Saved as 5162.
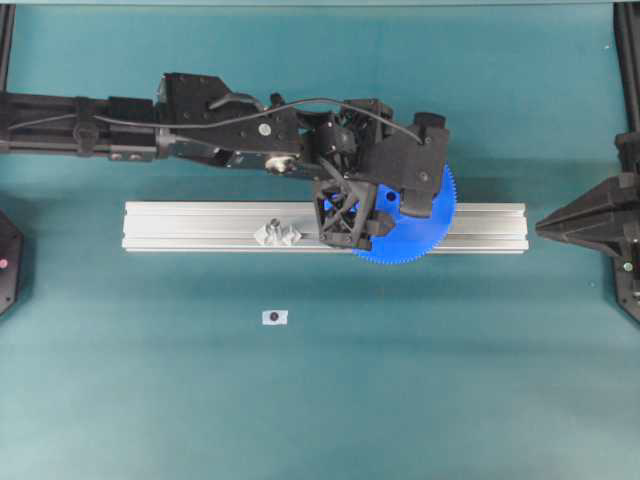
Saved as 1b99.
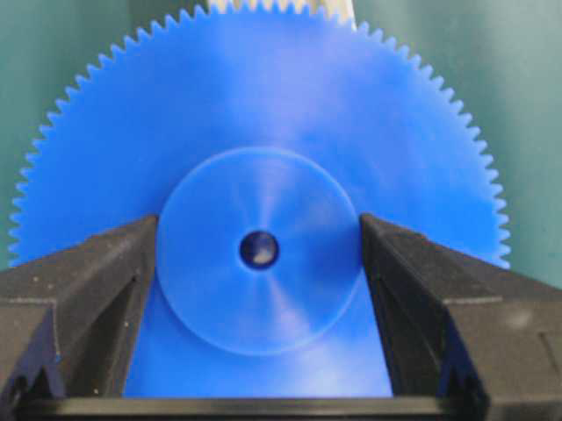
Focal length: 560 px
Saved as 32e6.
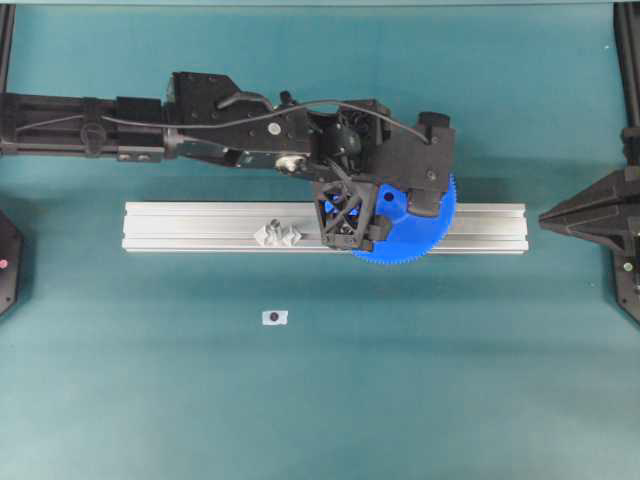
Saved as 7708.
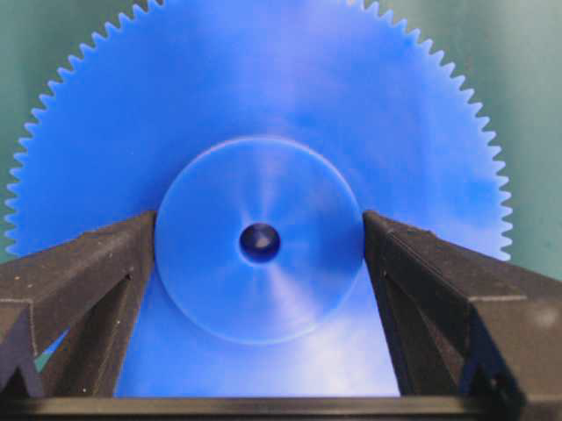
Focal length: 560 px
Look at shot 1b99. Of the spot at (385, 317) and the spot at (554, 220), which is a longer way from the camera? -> the spot at (554, 220)
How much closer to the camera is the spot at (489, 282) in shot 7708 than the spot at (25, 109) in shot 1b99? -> 18 cm
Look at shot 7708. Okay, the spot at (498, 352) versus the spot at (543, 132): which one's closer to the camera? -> the spot at (498, 352)
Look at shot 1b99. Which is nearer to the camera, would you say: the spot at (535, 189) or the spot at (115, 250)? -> the spot at (115, 250)
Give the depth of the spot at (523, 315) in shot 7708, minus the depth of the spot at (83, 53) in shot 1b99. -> -18 cm
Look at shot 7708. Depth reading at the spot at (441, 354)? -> about 13 cm
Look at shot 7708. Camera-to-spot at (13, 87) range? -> about 26 cm
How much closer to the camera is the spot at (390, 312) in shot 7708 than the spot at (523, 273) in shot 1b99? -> 8 cm
